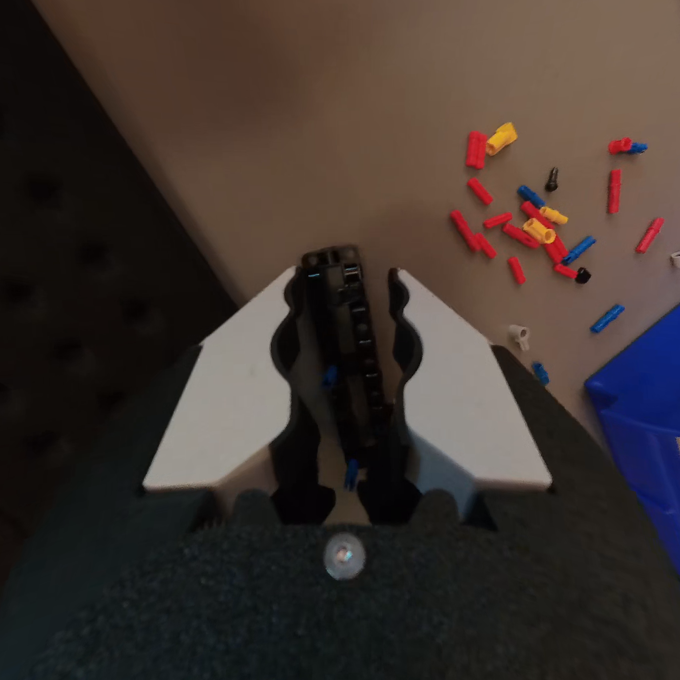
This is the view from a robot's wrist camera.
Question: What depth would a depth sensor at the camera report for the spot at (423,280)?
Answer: approx. 6.8 inches

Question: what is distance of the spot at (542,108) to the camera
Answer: approx. 6.6 inches

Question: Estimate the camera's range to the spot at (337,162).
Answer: approx. 5.8 inches

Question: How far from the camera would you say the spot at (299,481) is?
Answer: approx. 6.8 inches

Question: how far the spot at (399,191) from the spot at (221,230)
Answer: approx. 3.2 inches

